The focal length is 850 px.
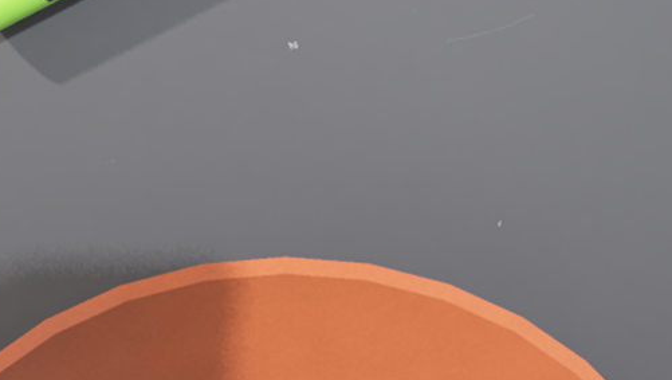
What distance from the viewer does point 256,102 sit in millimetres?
169

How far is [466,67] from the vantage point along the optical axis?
0.550 feet

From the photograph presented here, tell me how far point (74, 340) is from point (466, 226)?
0.259 ft

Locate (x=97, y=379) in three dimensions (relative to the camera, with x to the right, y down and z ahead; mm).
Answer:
(-46, 36, 164)

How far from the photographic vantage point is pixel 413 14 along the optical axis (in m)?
0.17

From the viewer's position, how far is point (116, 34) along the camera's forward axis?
0.549ft

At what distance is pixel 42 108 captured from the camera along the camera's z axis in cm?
17.0

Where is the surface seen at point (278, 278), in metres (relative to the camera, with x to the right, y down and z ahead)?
(-0.010, 0.016, 0.152)

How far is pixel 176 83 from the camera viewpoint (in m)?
0.17

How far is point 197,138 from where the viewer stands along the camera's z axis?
0.17 metres

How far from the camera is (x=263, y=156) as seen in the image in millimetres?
171

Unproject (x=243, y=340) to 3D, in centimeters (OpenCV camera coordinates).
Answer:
(-1.8, 2.9, 16.4)

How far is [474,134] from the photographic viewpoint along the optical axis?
0.558 feet
